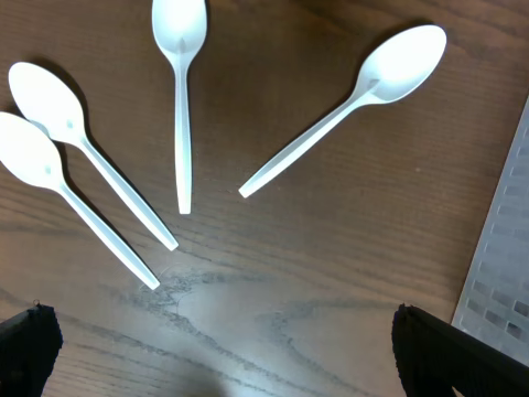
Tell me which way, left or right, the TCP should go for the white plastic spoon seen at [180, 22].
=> left
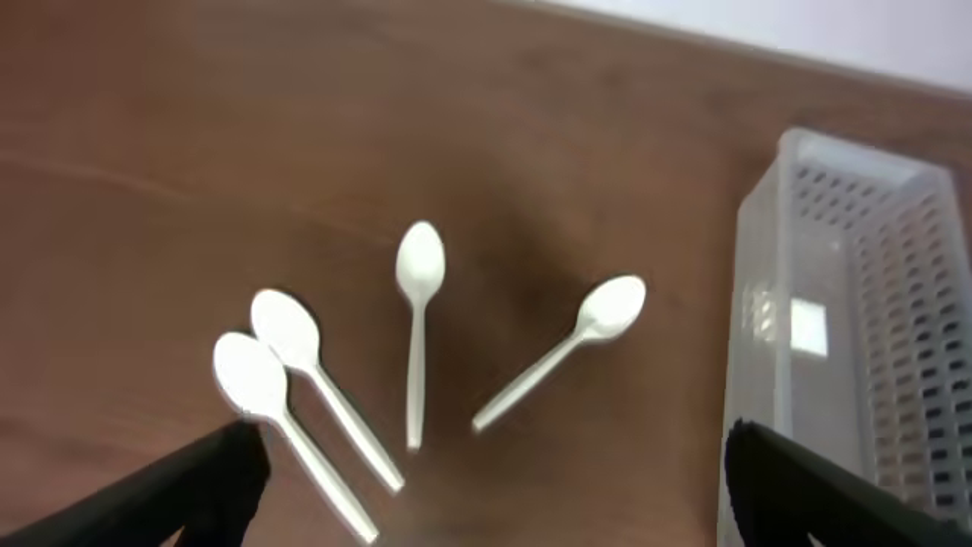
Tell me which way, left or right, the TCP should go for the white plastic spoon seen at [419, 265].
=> left
